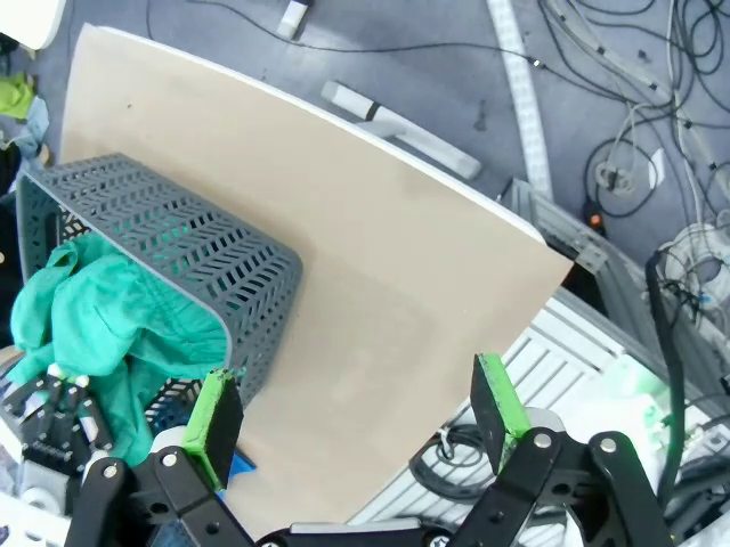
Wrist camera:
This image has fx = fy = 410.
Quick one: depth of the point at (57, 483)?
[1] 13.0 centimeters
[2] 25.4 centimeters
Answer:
[2]
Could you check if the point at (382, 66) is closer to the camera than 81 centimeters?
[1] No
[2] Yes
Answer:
[1]
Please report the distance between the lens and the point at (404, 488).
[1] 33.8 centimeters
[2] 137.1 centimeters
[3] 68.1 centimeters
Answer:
[3]
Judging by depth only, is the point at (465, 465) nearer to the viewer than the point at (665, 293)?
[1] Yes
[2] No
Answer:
[1]
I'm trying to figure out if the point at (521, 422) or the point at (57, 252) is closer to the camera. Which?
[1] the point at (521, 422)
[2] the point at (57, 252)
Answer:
[1]
